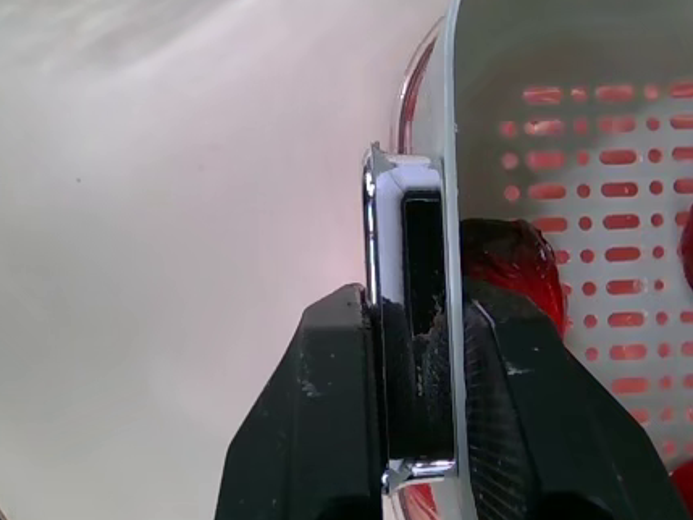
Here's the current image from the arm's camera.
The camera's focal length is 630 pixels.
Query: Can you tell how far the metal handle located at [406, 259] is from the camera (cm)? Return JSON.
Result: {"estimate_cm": 8.4}
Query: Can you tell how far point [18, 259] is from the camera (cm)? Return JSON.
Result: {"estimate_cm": 20.2}
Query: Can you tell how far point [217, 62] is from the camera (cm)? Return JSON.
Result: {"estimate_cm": 20.4}
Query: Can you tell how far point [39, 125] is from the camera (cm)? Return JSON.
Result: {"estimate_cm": 20.3}
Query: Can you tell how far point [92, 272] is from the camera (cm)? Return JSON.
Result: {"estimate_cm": 20.3}
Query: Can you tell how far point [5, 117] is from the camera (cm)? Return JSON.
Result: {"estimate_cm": 20.3}
